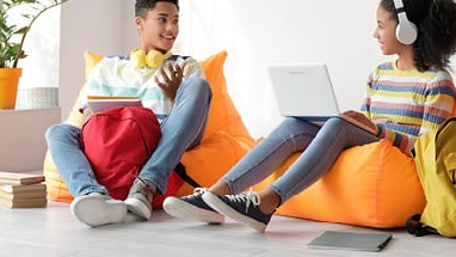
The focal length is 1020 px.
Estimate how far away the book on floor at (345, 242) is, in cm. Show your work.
Endpoints: (313, 239), (388, 242)
Physical size ≈ 26.5 cm
Size in the image = sqrt((388 - 313)^2 + (242 - 239)^2) = 75 px
Depth = focal length * physical size / size in the image = 1020 * 26.5 / 75 = 360.4 cm
